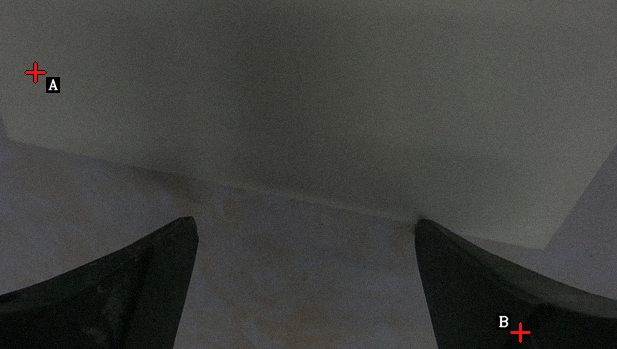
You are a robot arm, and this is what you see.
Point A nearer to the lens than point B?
Nope
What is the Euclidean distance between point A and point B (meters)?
0.172 metres
